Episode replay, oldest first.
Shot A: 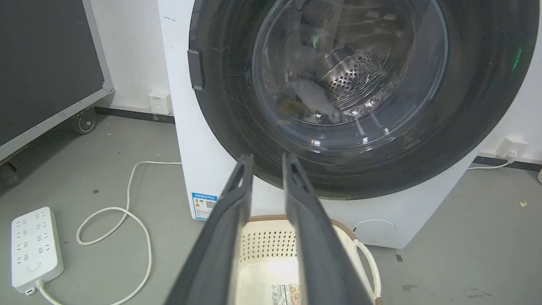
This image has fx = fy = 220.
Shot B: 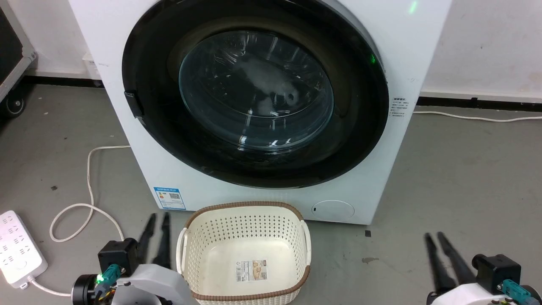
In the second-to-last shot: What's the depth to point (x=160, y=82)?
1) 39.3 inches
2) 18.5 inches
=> 1
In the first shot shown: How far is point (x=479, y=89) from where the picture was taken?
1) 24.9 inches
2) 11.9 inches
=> 2
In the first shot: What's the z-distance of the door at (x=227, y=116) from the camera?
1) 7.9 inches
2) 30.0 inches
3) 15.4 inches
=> 3
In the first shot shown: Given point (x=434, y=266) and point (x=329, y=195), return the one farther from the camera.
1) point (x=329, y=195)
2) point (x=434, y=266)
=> 2
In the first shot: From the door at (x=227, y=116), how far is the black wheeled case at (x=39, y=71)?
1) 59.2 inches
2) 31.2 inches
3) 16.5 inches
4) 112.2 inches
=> 2
